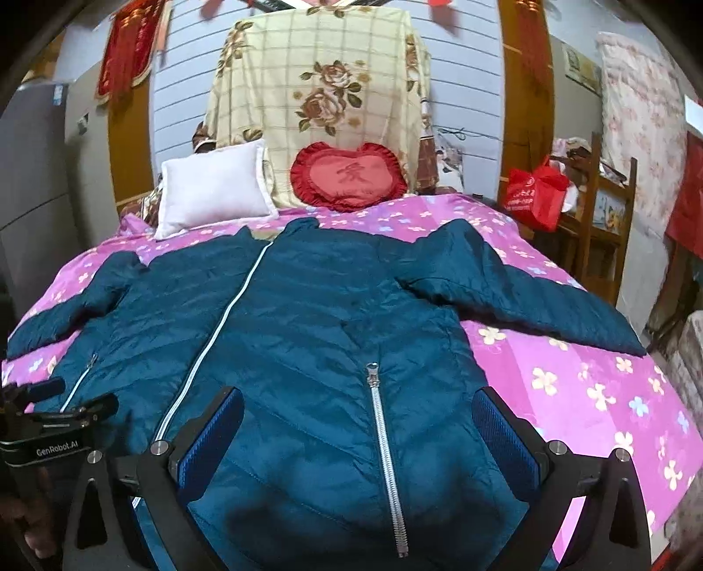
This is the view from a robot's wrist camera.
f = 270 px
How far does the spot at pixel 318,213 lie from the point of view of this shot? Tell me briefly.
Looking through the camera, the spot at pixel 318,213 is about 35.3 inches away.

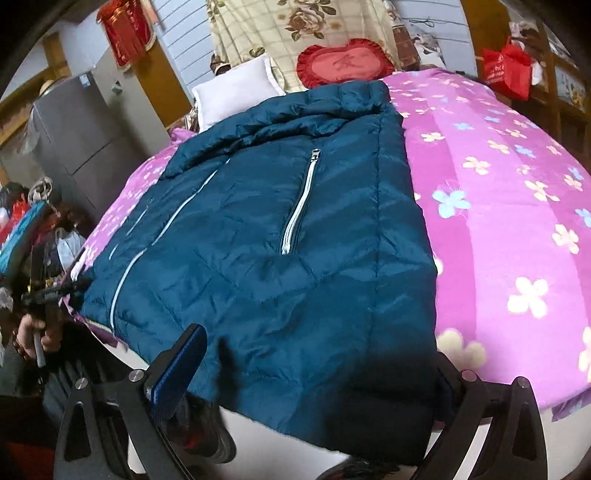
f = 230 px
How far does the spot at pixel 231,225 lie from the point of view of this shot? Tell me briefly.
Looking through the camera, the spot at pixel 231,225 is about 7.7 inches away.

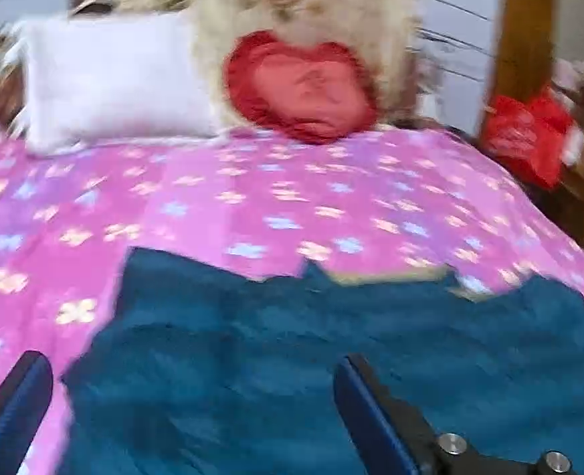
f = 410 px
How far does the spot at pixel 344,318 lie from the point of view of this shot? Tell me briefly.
Looking through the camera, the spot at pixel 344,318 is about 11.4 inches away.

